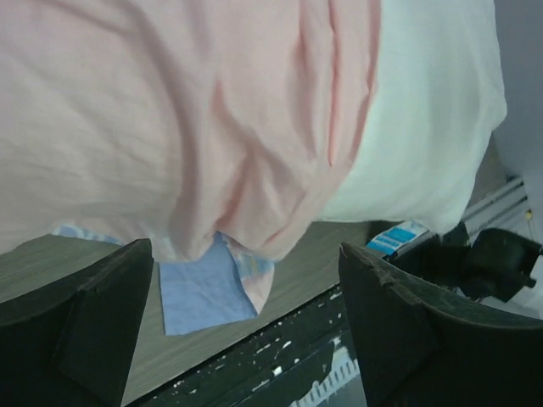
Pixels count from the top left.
Query: Quick one: depth of the point at column 415, row 295?
A) 8.9 cm B) 13.4 cm
Result: A)
Query: Which object lies further away from the lens, the point at column 243, row 171 or the point at column 428, row 202?
A) the point at column 243, row 171 B) the point at column 428, row 202
Result: B)
Query: Checking: how far is the point at column 280, row 137 from my camera right now?
A) 23.8 cm B) 196.9 cm C) 97.3 cm D) 48.1 cm
Result: A)
Query: From where this photo was taken, how far away is the point at column 326, row 361?
A) 130.6 cm B) 49.4 cm C) 80.3 cm D) 212.5 cm
Result: B)
